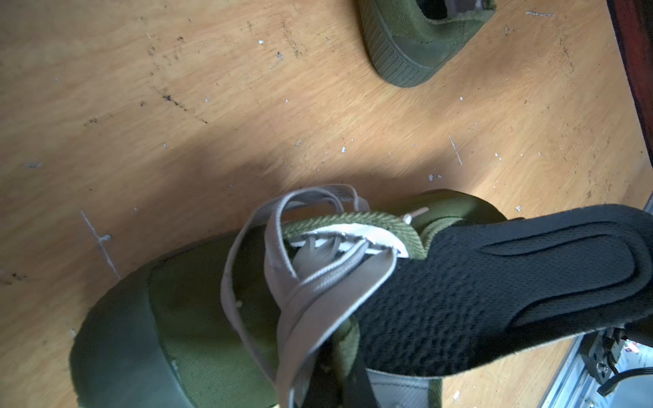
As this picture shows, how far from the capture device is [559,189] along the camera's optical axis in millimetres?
306

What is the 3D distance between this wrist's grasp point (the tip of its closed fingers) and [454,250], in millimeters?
77

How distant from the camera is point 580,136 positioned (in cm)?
32.7

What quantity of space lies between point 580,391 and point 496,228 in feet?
1.307

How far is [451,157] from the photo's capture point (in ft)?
0.753

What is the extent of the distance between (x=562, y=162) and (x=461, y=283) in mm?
329

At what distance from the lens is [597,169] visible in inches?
13.63

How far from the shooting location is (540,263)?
118 mm

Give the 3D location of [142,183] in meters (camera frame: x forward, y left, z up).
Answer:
(0.135, 0.112, 0.012)

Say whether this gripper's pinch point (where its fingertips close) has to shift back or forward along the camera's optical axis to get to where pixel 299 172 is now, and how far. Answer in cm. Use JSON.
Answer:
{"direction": "forward", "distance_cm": 7.5}

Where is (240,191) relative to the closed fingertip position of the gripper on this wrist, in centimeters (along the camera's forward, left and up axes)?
(6.0, 6.2, 5.9)

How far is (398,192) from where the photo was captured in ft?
0.669

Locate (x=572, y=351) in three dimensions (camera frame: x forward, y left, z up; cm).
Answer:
(31.6, -33.3, -18.9)

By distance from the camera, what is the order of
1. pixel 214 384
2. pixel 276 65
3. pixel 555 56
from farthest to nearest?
pixel 555 56 → pixel 276 65 → pixel 214 384

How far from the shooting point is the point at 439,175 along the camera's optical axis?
223 mm

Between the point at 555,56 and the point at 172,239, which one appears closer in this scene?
the point at 172,239

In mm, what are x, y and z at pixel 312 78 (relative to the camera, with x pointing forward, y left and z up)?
(174, 15, 91)

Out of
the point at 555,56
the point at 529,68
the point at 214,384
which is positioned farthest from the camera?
the point at 555,56

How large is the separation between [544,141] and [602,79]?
0.193 meters

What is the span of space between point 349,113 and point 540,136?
0.884 feet

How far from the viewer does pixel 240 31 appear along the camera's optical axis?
0.509 ft

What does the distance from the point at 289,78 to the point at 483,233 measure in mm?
160

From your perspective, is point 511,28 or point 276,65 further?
point 511,28

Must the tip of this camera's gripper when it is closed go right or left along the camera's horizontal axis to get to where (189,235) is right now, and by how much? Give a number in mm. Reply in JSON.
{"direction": "left", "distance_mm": 90}

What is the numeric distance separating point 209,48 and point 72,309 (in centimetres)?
16.2

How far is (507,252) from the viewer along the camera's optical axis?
0.124m

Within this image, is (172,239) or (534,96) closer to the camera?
(172,239)
